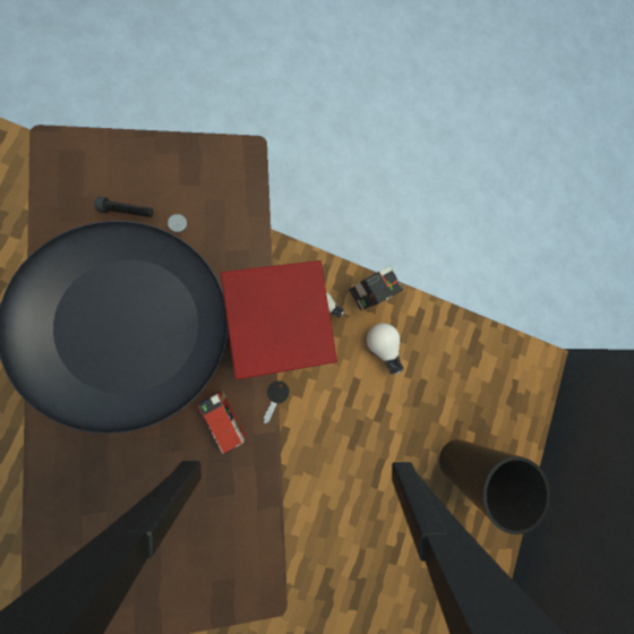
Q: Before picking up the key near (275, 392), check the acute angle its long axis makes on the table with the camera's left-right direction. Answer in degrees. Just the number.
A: 83
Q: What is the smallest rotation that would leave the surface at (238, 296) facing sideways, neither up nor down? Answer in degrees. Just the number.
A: 90
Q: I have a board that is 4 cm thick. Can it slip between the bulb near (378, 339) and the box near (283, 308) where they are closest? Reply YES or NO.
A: YES
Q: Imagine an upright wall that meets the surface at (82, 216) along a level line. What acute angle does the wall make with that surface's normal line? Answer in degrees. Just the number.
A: 0
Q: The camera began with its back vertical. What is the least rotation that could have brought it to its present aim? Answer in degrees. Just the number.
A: 80
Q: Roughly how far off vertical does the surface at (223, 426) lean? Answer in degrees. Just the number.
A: 90
